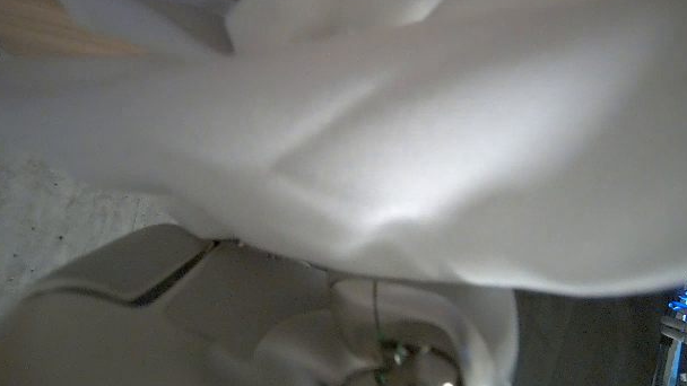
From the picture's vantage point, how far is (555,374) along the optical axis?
85.4cm

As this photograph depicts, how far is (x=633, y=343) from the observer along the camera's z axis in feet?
2.824

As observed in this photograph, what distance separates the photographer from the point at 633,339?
86.0 centimetres

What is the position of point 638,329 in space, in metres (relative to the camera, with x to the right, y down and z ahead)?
(1.024, 0.437, 0.860)

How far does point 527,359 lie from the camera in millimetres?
847

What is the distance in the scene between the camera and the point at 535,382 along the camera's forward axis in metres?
0.852

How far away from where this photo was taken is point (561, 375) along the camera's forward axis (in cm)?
85.5

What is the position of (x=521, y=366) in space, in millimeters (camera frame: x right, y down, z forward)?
(610, 550, 847)

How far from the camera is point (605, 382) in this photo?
33.94 inches

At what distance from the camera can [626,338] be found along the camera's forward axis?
85.9 cm

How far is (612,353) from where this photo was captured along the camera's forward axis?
0.859 m

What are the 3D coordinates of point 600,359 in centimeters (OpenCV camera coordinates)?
(89.1, 53.5, 85.8)
